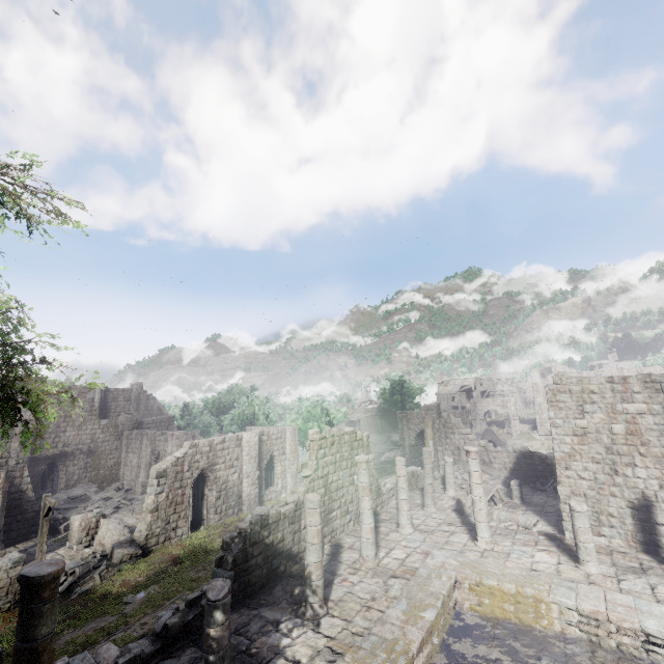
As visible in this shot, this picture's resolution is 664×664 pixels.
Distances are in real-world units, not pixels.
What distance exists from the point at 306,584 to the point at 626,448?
538 inches

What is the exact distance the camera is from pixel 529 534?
14.9 meters

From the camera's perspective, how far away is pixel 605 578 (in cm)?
1128

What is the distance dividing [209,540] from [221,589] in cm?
1549

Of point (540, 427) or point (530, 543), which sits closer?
point (530, 543)

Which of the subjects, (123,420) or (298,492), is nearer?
(298,492)

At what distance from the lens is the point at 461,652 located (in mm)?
8844

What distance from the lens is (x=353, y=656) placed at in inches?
316

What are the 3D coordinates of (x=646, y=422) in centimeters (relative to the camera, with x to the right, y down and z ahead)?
(1272, 367, 1341)

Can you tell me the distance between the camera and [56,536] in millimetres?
21984

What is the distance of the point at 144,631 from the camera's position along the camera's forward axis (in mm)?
12633

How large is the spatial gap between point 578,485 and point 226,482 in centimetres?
2168

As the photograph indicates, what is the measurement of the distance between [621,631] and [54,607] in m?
13.3

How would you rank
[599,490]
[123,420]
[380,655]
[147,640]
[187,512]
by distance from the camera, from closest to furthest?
[380,655]
[147,640]
[599,490]
[187,512]
[123,420]

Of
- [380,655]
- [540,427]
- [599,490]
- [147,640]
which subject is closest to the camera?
[380,655]

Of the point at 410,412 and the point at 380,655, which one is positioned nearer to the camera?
the point at 380,655

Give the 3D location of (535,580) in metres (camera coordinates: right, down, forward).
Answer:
(6.56, 8.00, 10.69)

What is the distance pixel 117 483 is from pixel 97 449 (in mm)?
4339

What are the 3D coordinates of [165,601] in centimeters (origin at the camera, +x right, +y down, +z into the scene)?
(-730, 1180, 1455)

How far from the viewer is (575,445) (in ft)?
47.1

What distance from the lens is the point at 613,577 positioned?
11336 millimetres

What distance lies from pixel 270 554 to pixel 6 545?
73.0 feet

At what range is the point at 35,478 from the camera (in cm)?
3091
